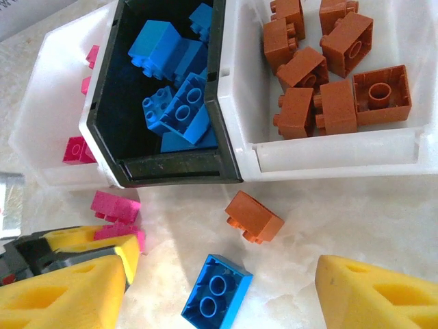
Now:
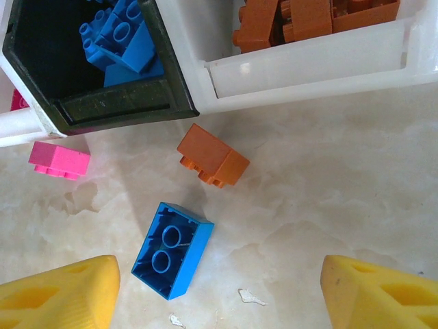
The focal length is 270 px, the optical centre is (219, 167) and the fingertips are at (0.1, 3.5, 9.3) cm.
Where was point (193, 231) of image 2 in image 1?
[237, 282]
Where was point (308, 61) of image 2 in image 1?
[337, 151]
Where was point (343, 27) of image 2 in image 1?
[365, 121]
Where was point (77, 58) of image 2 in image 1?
[137, 124]
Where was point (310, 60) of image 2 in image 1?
[339, 151]
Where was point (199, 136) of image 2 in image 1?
[245, 202]
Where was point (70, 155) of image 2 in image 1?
[126, 204]
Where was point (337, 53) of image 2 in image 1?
[362, 148]
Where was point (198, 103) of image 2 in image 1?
[244, 175]
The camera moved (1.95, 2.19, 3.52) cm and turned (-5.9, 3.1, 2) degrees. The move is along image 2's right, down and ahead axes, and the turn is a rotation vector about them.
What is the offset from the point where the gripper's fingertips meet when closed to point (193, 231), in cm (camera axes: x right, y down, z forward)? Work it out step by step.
Same point in image 1: (237, 282)
Lens distortion: small
With the camera's turn undone = (237, 282) rotated by (5.9, -3.1, -2) degrees = (225, 250)
Disparity in x = 225 - 193 = 32 px
Pixels from centre = 225 - 219 = 6 px
Depth = (focal length · move right - pixels from centre · move ahead) / disparity = (270 · 1.95 - 6 · 3.52) / 32 = (526.5 - 21.12) / 32 = 505.38 / 32 = 15.8 cm
Right of the camera = (x - centre x) · depth / focal length = (193 - 219) · 15.8 / 270 = -1.5 cm
Down from the camera = (y - centre y) · depth / focal length = (231 - 167) · 15.8 / 270 = 3.7 cm
Offset = (right, down, depth) - fingertips = (-1.5, 3.7, 15.8) - (0.1, 3.5, 9.3) = (-1.6, 0.2, 6.5) cm
If I closed now, would that point be between the fingertips? no
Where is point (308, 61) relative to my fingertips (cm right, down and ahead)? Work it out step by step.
Same point in image 1: (337, 151)
Lens distortion: small
With the camera's turn undone = (337, 151) rotated by (5.9, -3.1, -2) degrees = (320, 120)
Disparity in y = 120 - 61 = 59 px
Pixels from centre = 120 - 167 = -47 px
Depth = (focal length · move down - pixels from centre · move ahead) / disparity = (270 · 2.19 - (-47) · 3.52) / 59 = (591.3 - (-165.44)) / 59 = 756.74 / 59 = 12.8 cm
Right of the camera = (x - centre x) · depth / focal length = (308 - 219) · 12.8 / 270 = 4.2 cm
Down from the camera = (y - centre y) · depth / focal length = (61 - 167) · 12.8 / 270 = -5.0 cm
Offset = (right, down, depth) - fingertips = (4.2, -5.0, 12.8) - (0.1, 3.5, 9.3) = (4.1, -8.5, 3.5) cm
If I closed now, would that point be between the fingertips? no
